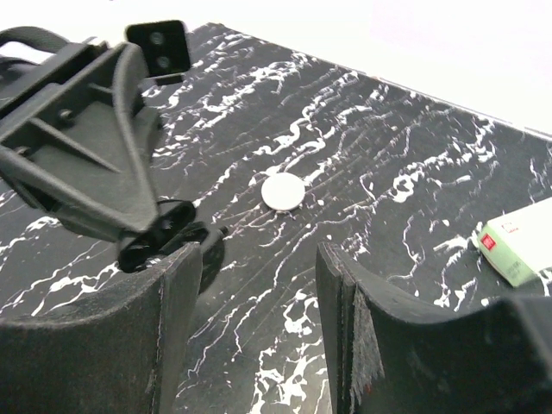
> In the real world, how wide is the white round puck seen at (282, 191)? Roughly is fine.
Just about 5 cm.
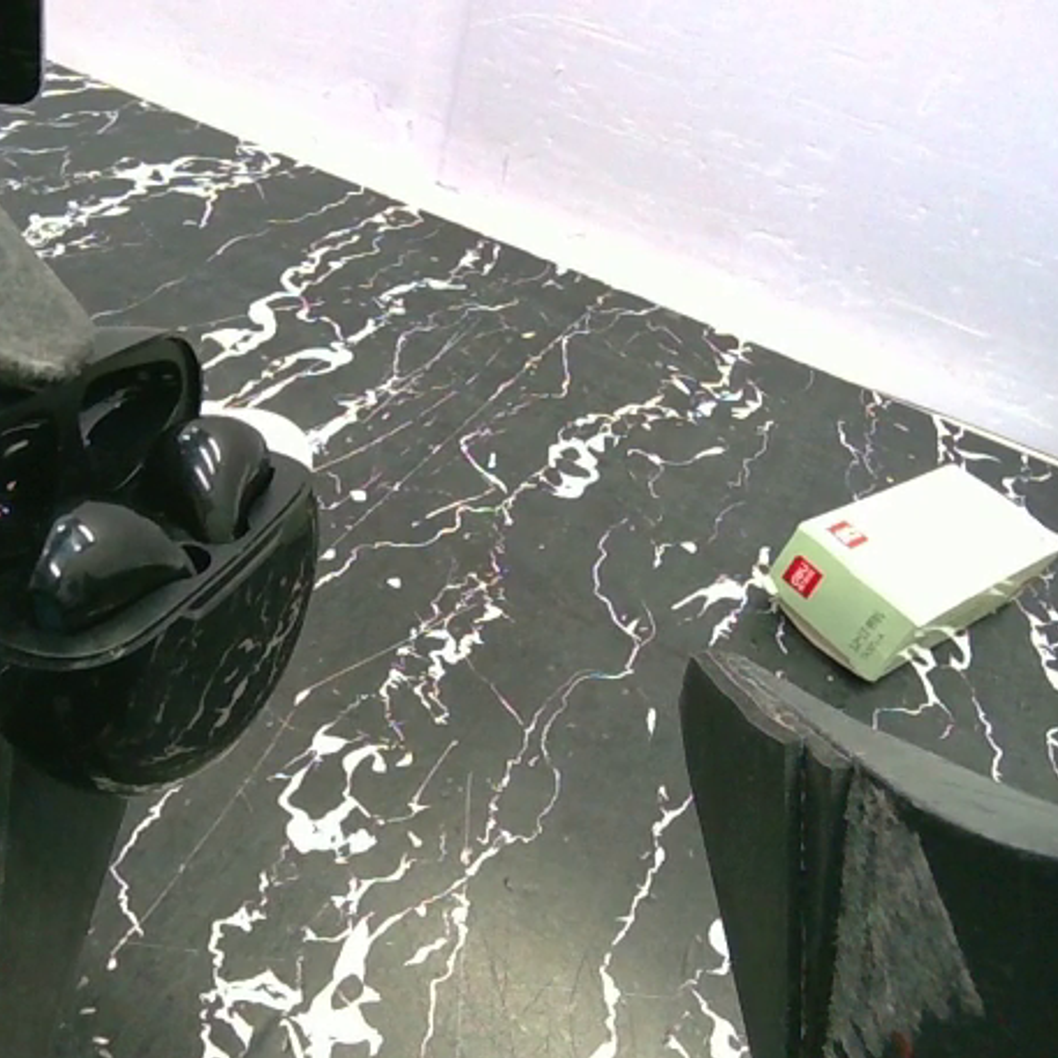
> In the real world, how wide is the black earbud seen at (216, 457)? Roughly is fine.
Just about 1 cm.
